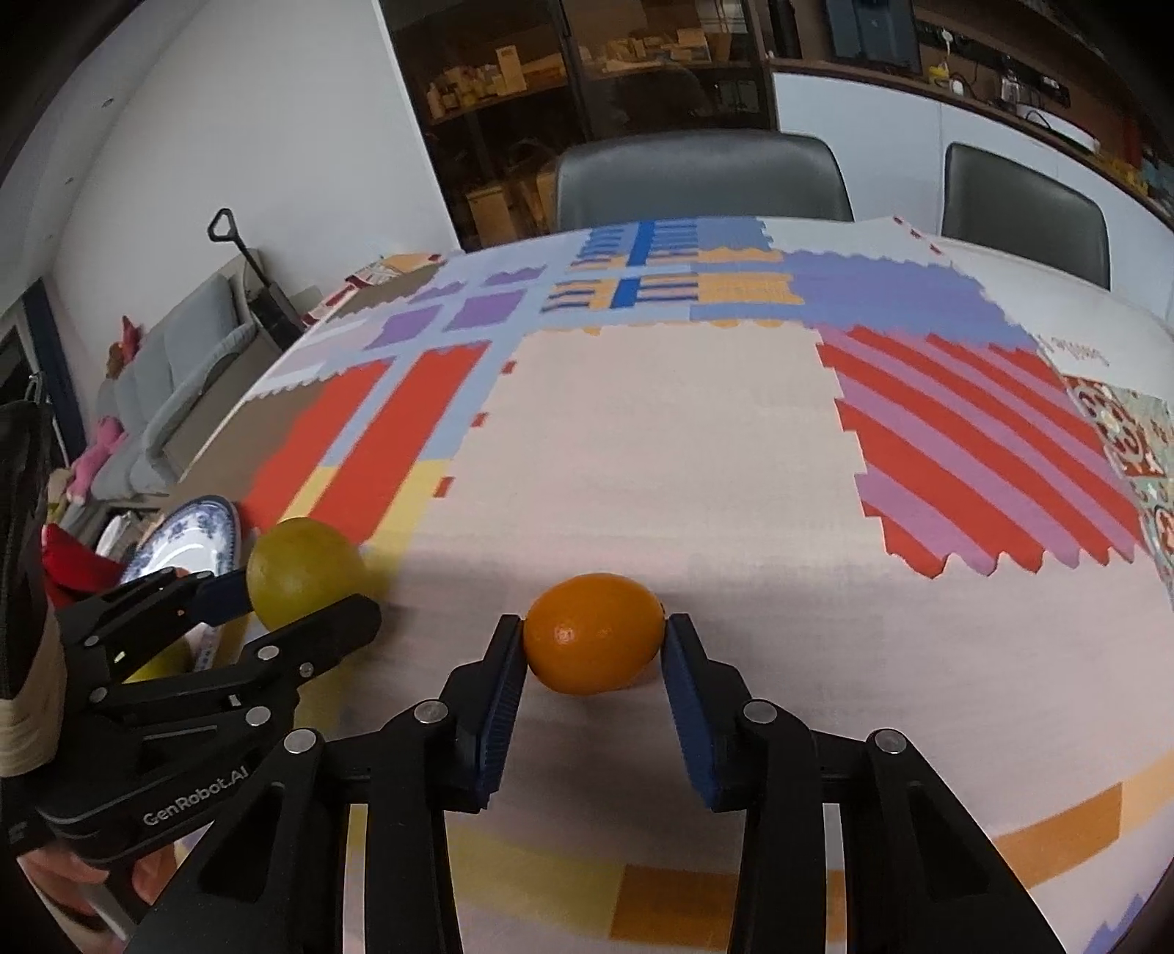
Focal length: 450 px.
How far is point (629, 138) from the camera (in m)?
0.427
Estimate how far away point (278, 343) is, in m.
1.460
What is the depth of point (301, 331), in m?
1.491
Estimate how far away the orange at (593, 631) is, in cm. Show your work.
True size ≈ 3.0 cm
Opposite edges: (583, 575), (605, 691)
Apparent size = sqrt((605 - 583)^2 + (691 - 575)^2) = 118 px
Distance from the camera = focal length * true size / apparent size = 450 * 3.0 / 118 = 11.4 cm
